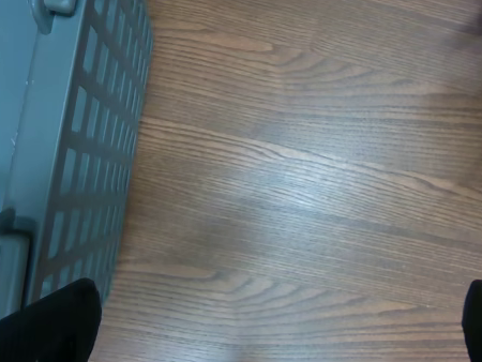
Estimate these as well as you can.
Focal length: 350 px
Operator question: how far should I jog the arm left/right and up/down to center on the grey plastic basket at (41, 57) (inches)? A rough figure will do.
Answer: The move is 5 in to the left and 2 in up.
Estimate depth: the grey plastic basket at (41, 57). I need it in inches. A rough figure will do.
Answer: Depth: 7 in.
